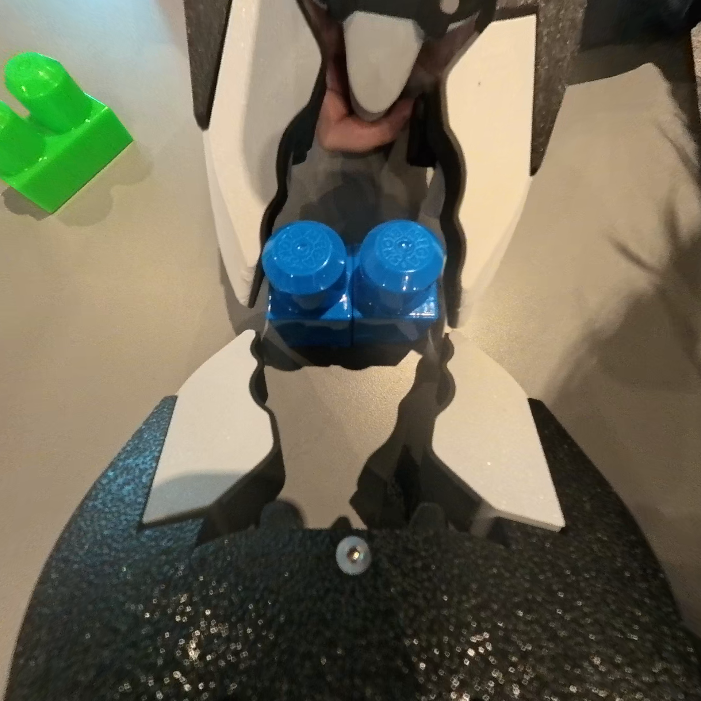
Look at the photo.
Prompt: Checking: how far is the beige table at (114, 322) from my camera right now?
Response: 14.7 cm.

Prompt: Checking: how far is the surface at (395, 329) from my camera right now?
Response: 11.7 cm.

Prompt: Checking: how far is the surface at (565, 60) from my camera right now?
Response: 8.6 cm.

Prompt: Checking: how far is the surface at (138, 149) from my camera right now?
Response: 17.4 cm.

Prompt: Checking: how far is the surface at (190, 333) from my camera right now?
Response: 14.5 cm.

